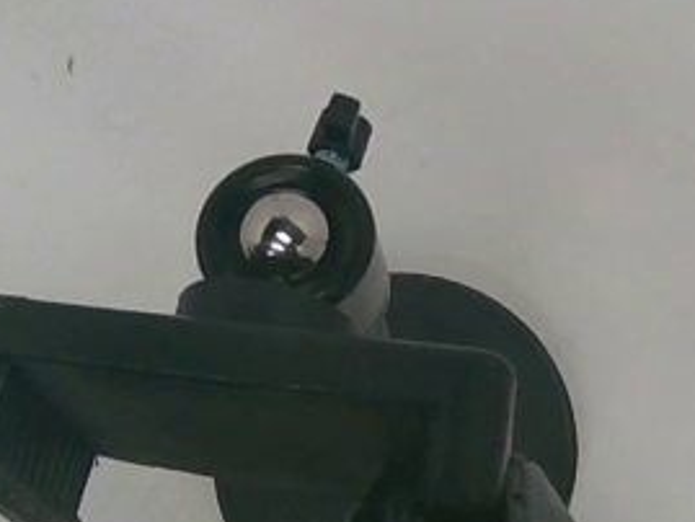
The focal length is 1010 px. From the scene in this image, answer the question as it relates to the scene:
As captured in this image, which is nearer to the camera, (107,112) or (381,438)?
(381,438)

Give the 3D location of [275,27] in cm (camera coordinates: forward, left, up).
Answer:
(37.6, 2.5, 8.2)

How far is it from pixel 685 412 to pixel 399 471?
0.196 metres

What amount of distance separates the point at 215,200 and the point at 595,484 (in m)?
0.190

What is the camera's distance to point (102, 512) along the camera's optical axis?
0.323 metres

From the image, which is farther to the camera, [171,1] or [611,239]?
[171,1]

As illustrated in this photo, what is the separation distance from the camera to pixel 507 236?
33.4cm

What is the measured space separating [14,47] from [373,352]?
0.300 meters

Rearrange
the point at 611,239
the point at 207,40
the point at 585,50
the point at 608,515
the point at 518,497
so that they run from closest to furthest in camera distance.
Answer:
the point at 518,497
the point at 608,515
the point at 611,239
the point at 585,50
the point at 207,40

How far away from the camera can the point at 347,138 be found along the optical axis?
163mm

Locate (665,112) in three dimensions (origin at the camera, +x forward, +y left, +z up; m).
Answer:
(0.341, -0.109, 0.051)

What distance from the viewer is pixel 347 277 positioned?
0.489 feet

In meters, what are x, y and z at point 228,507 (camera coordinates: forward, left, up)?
(0.310, 0.036, -0.076)

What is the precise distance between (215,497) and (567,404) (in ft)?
0.375

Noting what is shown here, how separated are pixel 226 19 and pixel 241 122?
1.66 inches

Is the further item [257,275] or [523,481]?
[257,275]

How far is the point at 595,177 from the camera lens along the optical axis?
337 mm

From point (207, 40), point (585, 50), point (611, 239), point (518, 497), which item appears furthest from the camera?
point (207, 40)

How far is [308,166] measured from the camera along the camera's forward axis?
0.156 meters

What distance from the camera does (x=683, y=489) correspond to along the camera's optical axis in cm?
29.6

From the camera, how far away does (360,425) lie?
0.132 meters

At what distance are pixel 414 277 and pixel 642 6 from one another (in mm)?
131

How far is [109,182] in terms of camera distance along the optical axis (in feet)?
1.193
